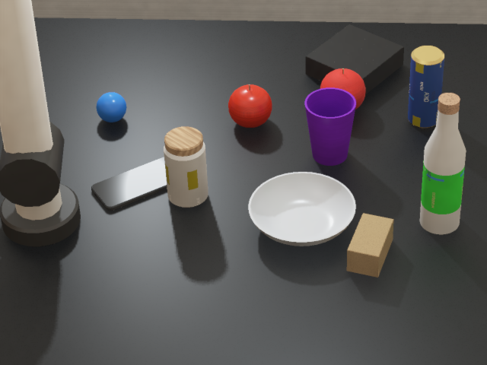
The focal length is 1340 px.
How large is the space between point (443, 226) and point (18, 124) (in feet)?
2.111

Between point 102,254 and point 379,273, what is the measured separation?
1.358 feet

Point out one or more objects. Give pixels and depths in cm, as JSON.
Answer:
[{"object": "bowl", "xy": [302, 208], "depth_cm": 206.8}, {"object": "cup", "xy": [329, 124], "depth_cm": 208.4}]

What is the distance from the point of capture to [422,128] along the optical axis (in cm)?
221.7

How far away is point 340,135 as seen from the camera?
2.107 m

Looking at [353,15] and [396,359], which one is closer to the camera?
[396,359]

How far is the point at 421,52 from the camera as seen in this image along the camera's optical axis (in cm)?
215.2

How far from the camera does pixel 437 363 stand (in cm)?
181.9

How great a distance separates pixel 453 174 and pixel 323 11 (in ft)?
2.696

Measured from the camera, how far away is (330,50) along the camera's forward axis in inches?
91.79

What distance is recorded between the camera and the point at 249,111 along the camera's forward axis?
219.0cm

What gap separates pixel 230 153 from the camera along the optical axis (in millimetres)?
2185

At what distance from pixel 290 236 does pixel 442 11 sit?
832 mm

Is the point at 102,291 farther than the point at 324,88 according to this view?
No

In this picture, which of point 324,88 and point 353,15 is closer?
point 324,88

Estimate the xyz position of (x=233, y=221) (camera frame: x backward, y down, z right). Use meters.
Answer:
(-2.056, 0.060, -0.015)

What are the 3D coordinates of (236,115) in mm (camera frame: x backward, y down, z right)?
(-2203, -109, -12)

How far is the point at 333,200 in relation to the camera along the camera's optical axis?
2064 millimetres
